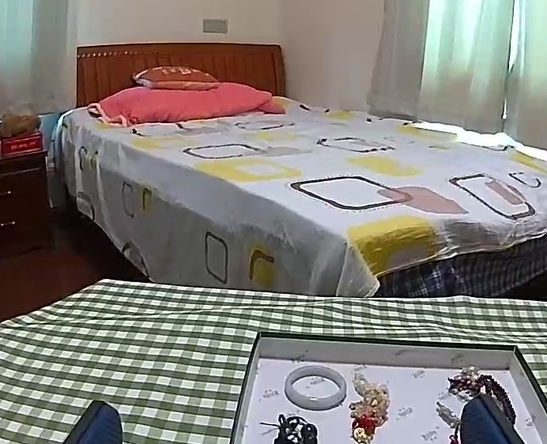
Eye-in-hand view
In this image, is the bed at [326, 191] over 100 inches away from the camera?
no
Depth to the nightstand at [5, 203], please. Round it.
201 centimeters
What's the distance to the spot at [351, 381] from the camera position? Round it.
54 centimeters
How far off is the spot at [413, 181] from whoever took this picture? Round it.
122 centimeters
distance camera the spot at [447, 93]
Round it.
207 centimeters
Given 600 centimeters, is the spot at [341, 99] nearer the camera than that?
yes
